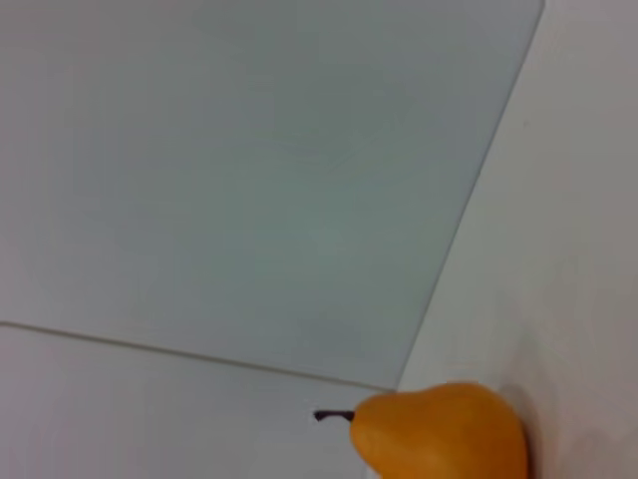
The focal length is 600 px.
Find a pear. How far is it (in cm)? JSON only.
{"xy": [439, 431], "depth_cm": 27.9}
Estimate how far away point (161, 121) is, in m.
0.40
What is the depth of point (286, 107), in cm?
40.1
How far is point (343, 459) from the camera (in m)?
0.56
